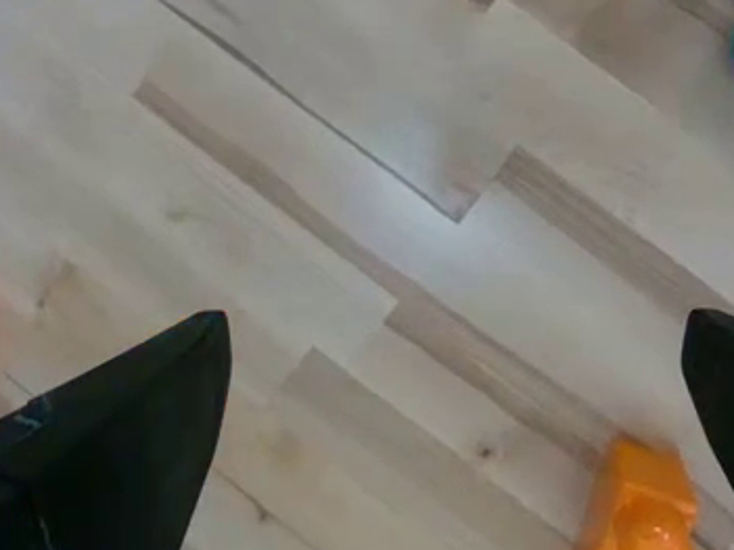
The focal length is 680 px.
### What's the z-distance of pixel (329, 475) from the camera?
Roughly 34.0 centimeters

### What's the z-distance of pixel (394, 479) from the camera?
Roughly 33.2 centimeters

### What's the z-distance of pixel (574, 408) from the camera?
Roughly 30.2 centimeters

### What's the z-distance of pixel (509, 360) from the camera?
Roughly 30.4 centimeters

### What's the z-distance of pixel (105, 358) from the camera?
Roughly 35.4 centimeters

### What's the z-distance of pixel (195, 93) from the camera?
Roughly 30.8 centimeters

